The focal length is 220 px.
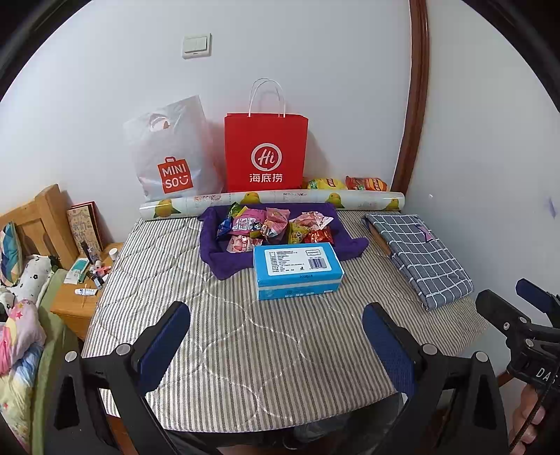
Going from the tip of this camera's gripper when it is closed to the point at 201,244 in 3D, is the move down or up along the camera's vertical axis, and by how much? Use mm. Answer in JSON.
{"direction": "up", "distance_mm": 32}

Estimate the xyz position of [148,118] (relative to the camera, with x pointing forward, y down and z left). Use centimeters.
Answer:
(40.0, -31.1, 31.9)

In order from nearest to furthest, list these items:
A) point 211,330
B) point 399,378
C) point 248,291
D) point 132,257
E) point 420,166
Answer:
point 399,378, point 211,330, point 248,291, point 132,257, point 420,166

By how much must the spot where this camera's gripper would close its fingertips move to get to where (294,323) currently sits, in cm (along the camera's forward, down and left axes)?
(21.7, 10.2, -3.2)

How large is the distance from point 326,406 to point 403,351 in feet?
0.83

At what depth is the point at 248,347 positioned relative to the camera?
1.011 feet

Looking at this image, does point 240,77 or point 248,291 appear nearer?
point 248,291

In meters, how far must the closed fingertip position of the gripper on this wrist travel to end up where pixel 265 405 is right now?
0.22

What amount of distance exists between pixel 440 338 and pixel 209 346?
1.442 feet

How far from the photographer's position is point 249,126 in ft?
1.64

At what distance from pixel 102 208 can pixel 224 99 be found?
0.63 meters

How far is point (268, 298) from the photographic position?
381mm

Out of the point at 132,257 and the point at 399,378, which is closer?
the point at 399,378

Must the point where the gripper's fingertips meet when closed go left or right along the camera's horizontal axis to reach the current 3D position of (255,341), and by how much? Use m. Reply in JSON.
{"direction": "left", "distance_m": 0.032}

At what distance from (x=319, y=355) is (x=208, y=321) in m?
0.19

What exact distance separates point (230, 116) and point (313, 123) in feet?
0.96

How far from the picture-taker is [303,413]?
227mm

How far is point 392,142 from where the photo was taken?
70.6 cm

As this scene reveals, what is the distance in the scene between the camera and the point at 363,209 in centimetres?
67.1

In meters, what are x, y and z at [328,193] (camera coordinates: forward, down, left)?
(0.617, -0.149, -0.157)

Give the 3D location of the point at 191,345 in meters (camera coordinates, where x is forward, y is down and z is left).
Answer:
(0.297, 0.163, 0.134)

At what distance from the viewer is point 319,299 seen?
39.2cm

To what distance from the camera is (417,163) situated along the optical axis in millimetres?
687

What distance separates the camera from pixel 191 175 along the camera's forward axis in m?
0.53

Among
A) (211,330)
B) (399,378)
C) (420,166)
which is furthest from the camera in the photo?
(420,166)

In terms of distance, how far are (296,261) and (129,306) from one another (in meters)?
0.34

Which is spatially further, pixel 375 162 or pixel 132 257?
pixel 375 162
